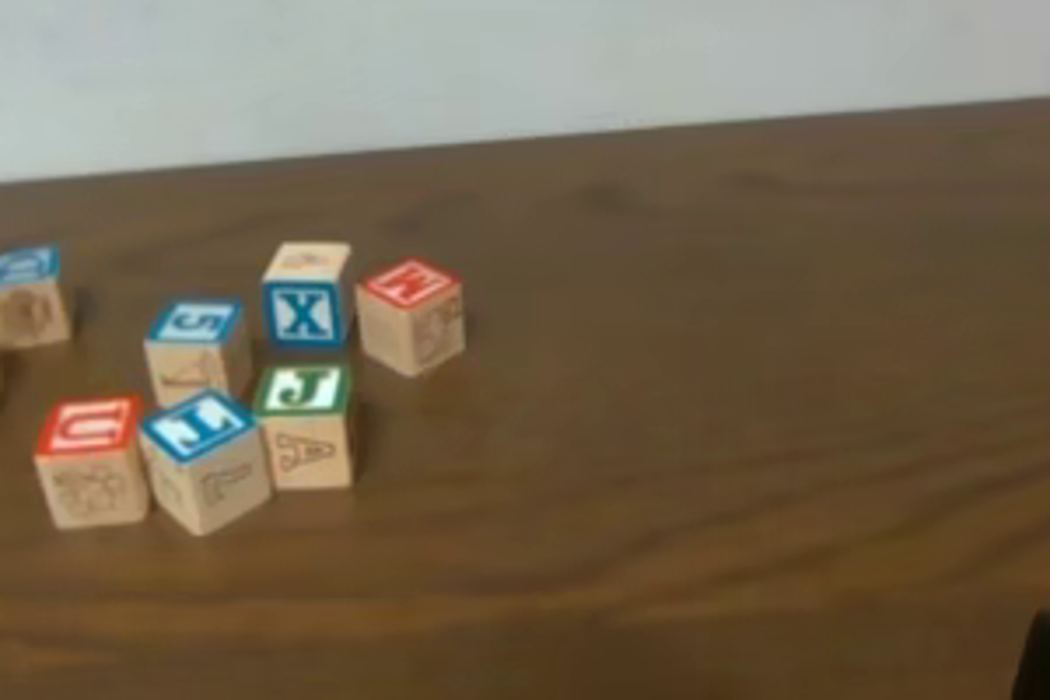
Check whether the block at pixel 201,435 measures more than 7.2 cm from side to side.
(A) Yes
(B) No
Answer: B
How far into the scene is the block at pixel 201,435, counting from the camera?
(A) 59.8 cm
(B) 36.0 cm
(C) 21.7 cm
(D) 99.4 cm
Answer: B
